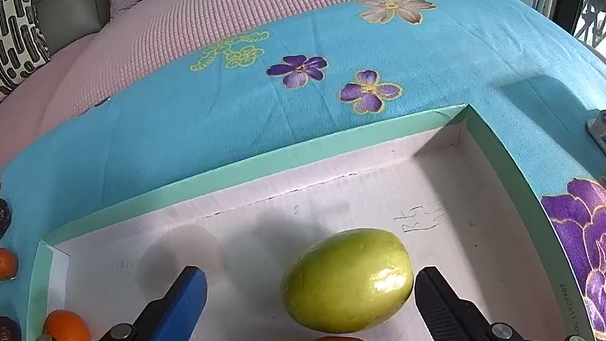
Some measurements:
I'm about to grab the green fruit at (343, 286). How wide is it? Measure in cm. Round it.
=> ~5cm
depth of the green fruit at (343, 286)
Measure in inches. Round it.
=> ~4in
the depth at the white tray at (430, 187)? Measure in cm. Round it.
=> ~15cm
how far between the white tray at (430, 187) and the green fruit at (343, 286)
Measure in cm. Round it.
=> ~8cm
